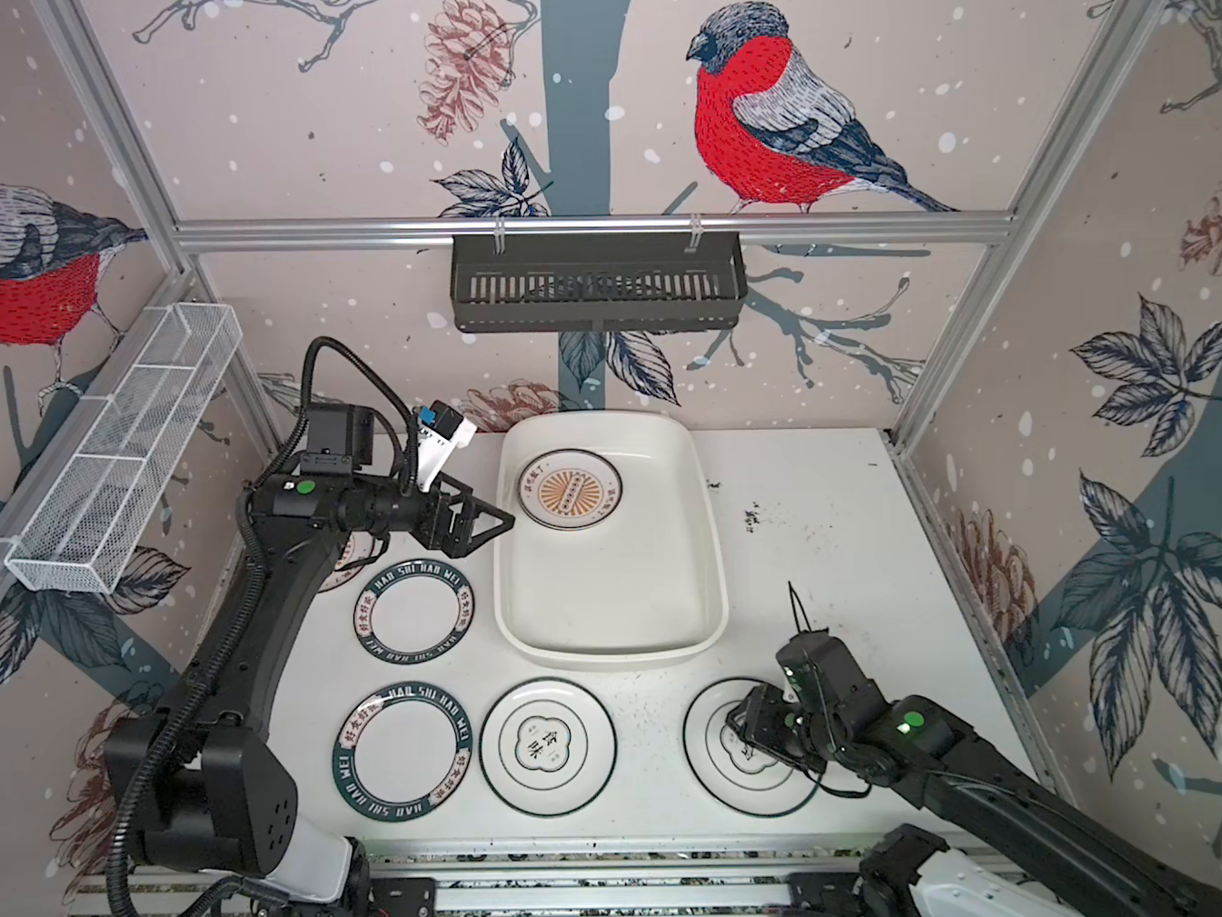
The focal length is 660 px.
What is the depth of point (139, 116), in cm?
84.0
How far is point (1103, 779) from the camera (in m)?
0.818
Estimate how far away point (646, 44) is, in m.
0.803
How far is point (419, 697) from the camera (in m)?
0.908
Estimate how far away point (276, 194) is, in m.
0.921
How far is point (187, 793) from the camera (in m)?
0.452
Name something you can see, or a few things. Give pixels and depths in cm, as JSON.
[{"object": "horizontal aluminium frame bar", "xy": [198, 234], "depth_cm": 93.5}, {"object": "white plastic bin", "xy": [607, 533], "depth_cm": 108.7}, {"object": "black hanging wire basket", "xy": [502, 284], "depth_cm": 95.6}, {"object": "black corrugated cable", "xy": [228, 627], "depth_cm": 47.6}]
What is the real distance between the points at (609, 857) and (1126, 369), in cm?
83.5
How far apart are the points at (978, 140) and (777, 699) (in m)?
0.777
